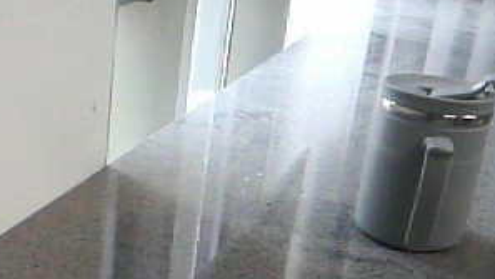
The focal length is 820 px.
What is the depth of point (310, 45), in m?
1.38
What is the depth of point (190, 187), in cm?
74.2
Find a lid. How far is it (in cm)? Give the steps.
Position in the image: (427, 94)
Endpoints: (384, 93), (494, 96)
Size in the image = sqrt((494 - 384)**2 + (96 - 93)**2) = 110 px
Actual size ~ 8.3 cm
Depth = focal length * actual size / size in the image = 820 * 8.3 / 110 = 61.9 cm
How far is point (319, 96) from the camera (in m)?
1.08
